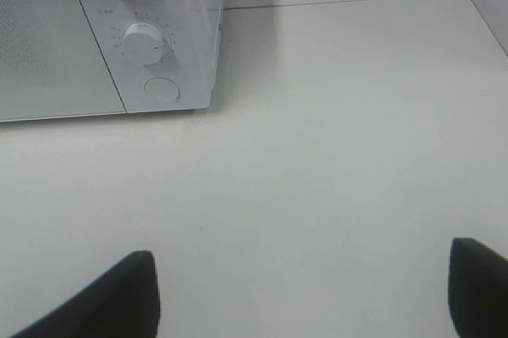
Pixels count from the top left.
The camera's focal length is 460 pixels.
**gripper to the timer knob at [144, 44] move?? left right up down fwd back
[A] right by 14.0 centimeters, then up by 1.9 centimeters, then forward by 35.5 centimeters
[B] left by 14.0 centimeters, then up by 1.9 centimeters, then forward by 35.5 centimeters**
[B] left by 14.0 centimeters, then up by 1.9 centimeters, then forward by 35.5 centimeters

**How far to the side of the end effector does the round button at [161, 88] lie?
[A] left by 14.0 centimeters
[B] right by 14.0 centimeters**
[A] left by 14.0 centimeters

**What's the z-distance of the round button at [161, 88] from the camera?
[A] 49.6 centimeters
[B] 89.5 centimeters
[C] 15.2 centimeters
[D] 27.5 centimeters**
[A] 49.6 centimeters

